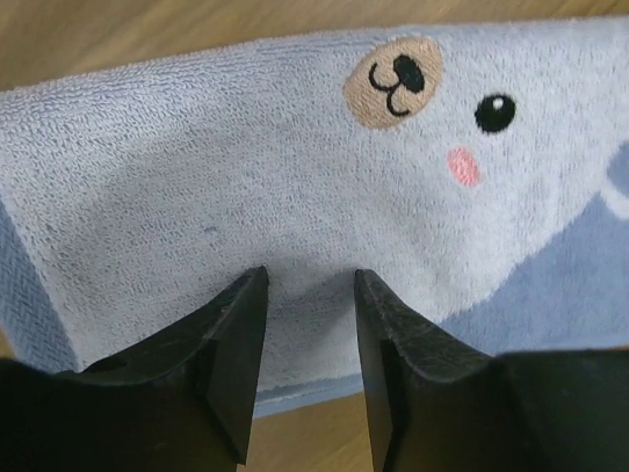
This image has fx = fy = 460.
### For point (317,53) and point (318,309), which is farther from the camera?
Point (318,309)

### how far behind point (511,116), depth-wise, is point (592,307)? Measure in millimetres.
Approx. 31 mm

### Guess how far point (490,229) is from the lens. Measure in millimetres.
Approx. 157 mm

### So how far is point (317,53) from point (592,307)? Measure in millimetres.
Approx. 143 mm

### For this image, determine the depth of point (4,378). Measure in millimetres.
Approx. 36 mm

